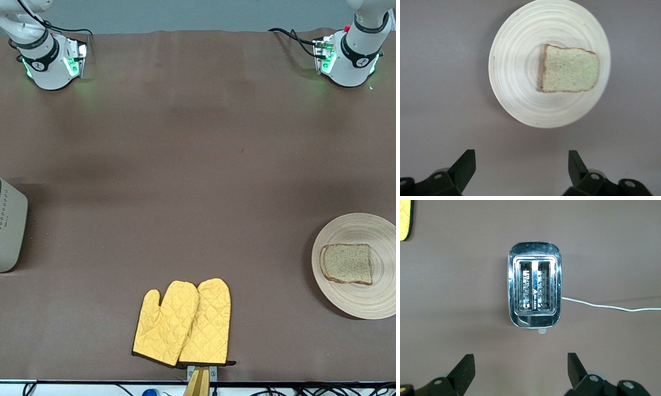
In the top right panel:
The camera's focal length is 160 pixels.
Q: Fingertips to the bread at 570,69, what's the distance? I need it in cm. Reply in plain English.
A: About 28.9 centimetres from the bread at 570,69.
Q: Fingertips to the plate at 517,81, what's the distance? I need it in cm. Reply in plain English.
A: About 25.4 centimetres from the plate at 517,81.
